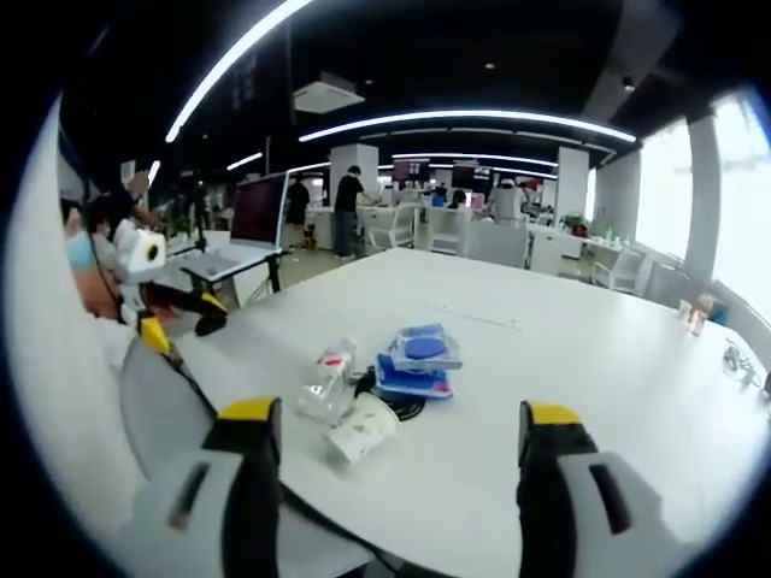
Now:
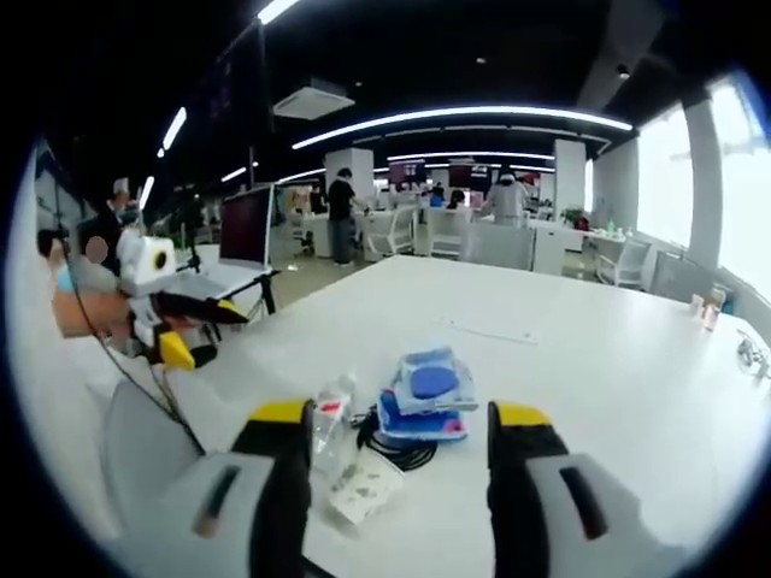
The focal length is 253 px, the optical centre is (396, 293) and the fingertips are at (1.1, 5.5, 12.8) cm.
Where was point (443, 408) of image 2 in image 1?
[432, 364]
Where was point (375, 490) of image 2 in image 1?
[370, 429]
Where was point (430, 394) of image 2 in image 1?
[422, 355]
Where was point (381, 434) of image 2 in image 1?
[376, 387]
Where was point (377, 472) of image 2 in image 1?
[373, 412]
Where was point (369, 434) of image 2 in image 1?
[365, 388]
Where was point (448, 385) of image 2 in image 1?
[438, 350]
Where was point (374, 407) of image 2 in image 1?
[371, 367]
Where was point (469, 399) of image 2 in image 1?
[454, 358]
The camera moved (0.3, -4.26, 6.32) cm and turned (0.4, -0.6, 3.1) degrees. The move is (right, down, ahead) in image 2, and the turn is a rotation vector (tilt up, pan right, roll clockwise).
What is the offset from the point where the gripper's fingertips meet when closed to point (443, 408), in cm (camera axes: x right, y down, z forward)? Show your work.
Same point in image 1: (432, 364)
Lens distortion: too large to triangulate
Depth ≈ 29.1 cm
Right of the camera ≈ 5.9 cm
Down from the camera ≈ 14.5 cm
Offset = (right, down, depth) - fingertips = (5.9, 14.5, 29.1) - (1.1, 5.5, 12.8) = (4.8, 9.0, 16.3) cm
Between the fingers? no
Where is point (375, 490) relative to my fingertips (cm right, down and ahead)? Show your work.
Same point in image 1: (370, 429)
Lens distortion: too large to triangulate
Depth ≈ 20.4 cm
Right of the camera ≈ -2.2 cm
Down from the camera ≈ 20.7 cm
Offset = (right, down, depth) - fingertips = (-2.2, 20.7, 20.4) - (1.1, 5.5, 12.8) = (-3.3, 15.2, 7.6) cm
Between the fingers? no
